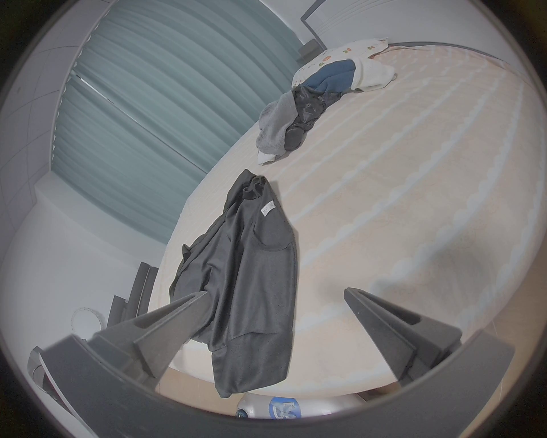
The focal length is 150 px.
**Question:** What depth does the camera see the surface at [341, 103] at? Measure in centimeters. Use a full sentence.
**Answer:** From where the picture was taken, the surface at [341, 103] is about 34.1 centimeters away.

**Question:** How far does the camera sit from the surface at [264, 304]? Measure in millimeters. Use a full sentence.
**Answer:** In this image, the depth of the surface at [264, 304] is roughly 193 millimeters.

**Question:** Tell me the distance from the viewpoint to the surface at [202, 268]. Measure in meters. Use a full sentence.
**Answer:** The camera sees the surface at [202, 268] at a depth of 0.362 meters.

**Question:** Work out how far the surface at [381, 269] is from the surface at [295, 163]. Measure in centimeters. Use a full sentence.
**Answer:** The distance separating the surface at [381, 269] and the surface at [295, 163] is roughly 28.2 centimeters.

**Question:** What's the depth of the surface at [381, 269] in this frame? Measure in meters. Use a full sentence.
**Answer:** The z-distance from the camera to the surface at [381, 269] is 0.125 meters.

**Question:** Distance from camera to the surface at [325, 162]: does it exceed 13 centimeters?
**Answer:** yes

